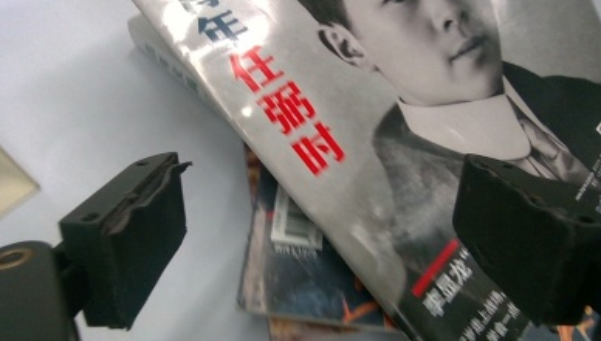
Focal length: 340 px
Query: Find a magazine and give the pixel. Answer 'NOT_FOUND' if you can't see it.
Result: (405, 144)
Query: Looking at this photo, what's the depth of the spot at pixel (61, 199)? Reply in plain English.
Result: In this image, the depth of the spot at pixel (61, 199) is roughly 15.1cm.
Query: The spot at pixel (121, 17) to the spot at pixel (479, 189), how far? Reply in plain English.
Result: The segment joining the spot at pixel (121, 17) and the spot at pixel (479, 189) has a length of 22.7cm.
